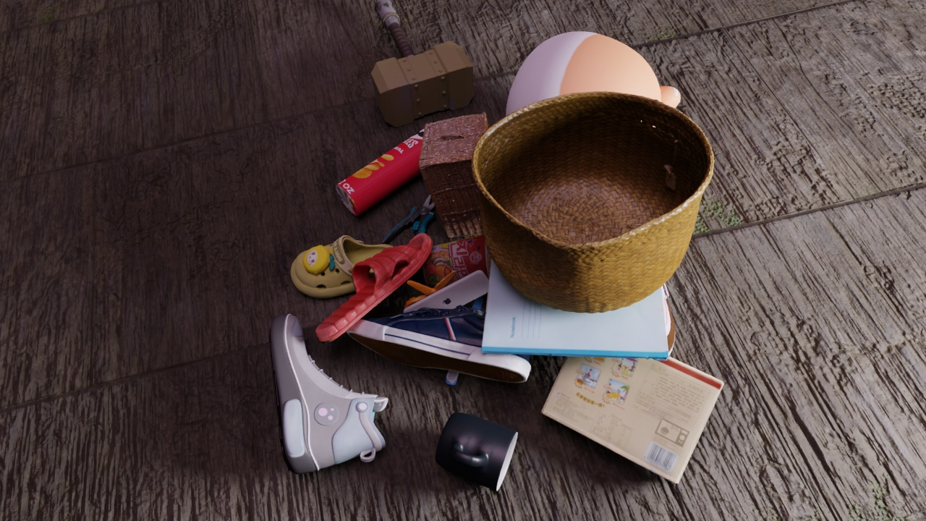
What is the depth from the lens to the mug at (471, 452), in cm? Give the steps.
Edges: (440, 435), (510, 463)
Real size parallel to the image plane ≈ 10.4 cm
Apparent size = √((510 - 440)² + (463 - 435)²) = 75 px
Focal length ≈ 660 px
Distance from the camera = focal length × real size / apparent size = 660 × 10.4 / 75 = 91.5 cm
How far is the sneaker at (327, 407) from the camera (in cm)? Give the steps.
Edges: (294, 316), (295, 472)
Real size parallel to the image plane ≈ 23.6 cm
Apparent size = √((295 - 294)² + (472 - 316)²) = 156 px
Distance from the camera = focal length × real size / apparent size = 660 × 23.6 / 156 = 99.8 cm
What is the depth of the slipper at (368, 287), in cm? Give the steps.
Edges: (316, 330), (429, 235)
Real size parallel to the image plane ≈ 23.1 cm
Apparent size = √((429 - 316)² + (330 - 235)²) = 148 px
Distance from the camera = focal length × real size / apparent size = 660 × 23.1 / 148 = 103.0 cm
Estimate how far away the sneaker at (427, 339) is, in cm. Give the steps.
Edges: (347, 332), (530, 363)
Real size parallel to the image plane ≈ 28.3 cm
Apparent size = √((530 - 347)² + (363 - 332)²) = 186 px
Distance from the camera = focal length × real size / apparent size = 660 × 28.3 / 186 = 100.4 cm
